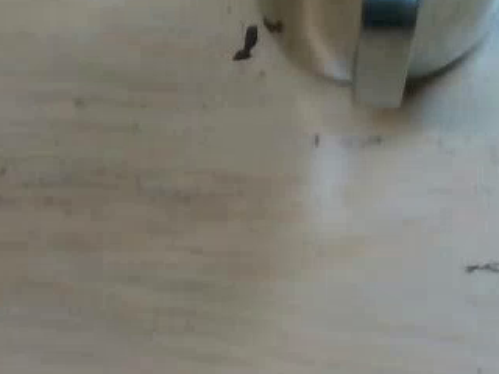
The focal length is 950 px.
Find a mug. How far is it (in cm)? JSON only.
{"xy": [373, 10], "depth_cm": 21.8}
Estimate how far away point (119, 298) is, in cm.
28.3
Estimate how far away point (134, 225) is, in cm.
29.1
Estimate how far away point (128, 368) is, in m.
0.28
